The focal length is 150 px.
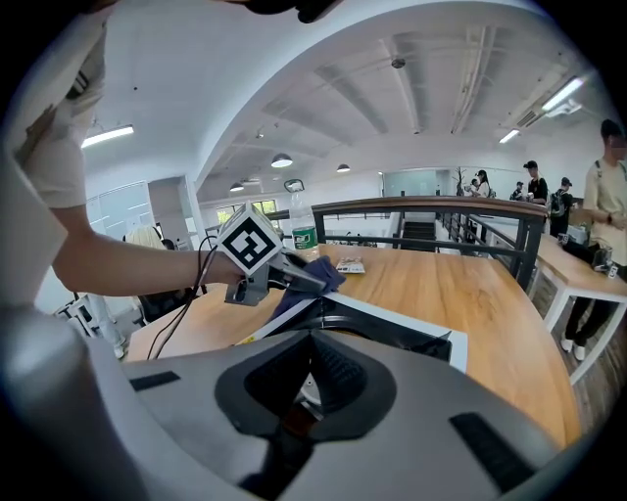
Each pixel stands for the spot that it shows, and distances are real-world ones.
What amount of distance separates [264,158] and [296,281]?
19.592 feet

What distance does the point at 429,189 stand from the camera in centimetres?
472.3

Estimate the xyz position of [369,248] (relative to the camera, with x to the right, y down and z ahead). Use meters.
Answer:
(0.274, -0.039, 0.703)

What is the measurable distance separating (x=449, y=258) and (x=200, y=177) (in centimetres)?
384.8

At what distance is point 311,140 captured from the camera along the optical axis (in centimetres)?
417.1

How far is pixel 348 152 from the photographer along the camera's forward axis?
17.146 ft

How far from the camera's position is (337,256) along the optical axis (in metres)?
0.659

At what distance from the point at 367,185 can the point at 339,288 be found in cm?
629.2

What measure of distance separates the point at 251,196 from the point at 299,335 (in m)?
6.911

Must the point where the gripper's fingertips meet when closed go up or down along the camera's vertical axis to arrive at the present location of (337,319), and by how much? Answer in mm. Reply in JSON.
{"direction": "down", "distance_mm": 38}

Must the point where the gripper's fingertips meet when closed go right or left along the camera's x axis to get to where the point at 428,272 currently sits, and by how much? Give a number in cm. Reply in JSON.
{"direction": "right", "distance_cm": 38.3}

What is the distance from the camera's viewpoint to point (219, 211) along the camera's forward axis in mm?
5291

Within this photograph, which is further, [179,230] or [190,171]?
[179,230]

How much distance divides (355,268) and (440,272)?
0.950 ft

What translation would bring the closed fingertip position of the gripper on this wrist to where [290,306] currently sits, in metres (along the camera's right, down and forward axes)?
(-0.035, 0.038, 0.147)

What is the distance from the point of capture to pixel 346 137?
4304mm

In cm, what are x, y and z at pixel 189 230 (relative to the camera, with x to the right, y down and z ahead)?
(-353.3, -72.5, 343.3)

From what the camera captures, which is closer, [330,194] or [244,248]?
[244,248]

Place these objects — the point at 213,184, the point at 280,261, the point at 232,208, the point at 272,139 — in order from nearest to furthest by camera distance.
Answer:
the point at 280,261 < the point at 272,139 < the point at 213,184 < the point at 232,208

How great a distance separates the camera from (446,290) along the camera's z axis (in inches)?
12.47

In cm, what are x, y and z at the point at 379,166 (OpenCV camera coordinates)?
(255.3, -348.8, 498.6)

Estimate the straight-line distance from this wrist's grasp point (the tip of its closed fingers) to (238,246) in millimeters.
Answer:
128

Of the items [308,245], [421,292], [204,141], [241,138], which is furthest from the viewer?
[241,138]

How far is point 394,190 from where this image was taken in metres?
5.504

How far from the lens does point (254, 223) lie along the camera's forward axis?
16.9 centimetres

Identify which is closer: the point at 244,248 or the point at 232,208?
the point at 244,248

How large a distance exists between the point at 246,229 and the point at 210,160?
9.332 ft
